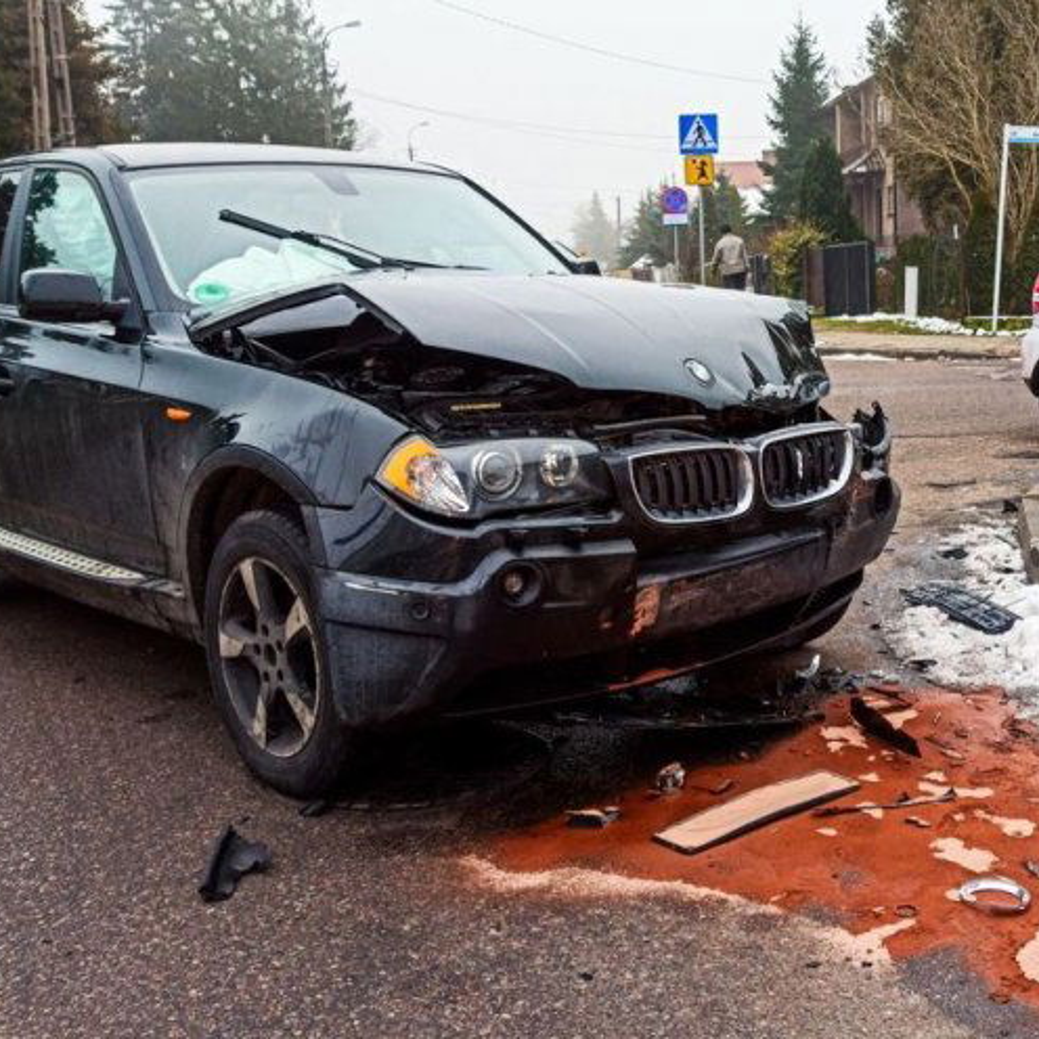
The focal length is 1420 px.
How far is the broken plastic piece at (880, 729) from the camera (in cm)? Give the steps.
Edges: (849, 703), (920, 757)
Actual span ≈ 26.2 cm
Apparent span = √((920 − 849)² + (757 − 703)²) = 89 px
Distance = focal length × actual span / apparent span = 1420 × 26.2 / 89 = 418.0 cm
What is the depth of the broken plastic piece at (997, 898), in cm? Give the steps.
Edges: (952, 895), (1032, 895)
Actual span ≈ 17.7 cm
Apparent span = 1032 − 952 = 80 px
Distance = focal length × actual span / apparent span = 1420 × 17.7 / 80 = 314.2 cm
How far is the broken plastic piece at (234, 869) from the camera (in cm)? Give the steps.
Edges: (252, 839), (209, 903)
Actual span ≈ 18.7 cm
Apparent span = √((252 − 209)² + (903 − 839)²) = 77 px
Distance = focal length × actual span / apparent span = 1420 × 18.7 / 77 = 344.9 cm
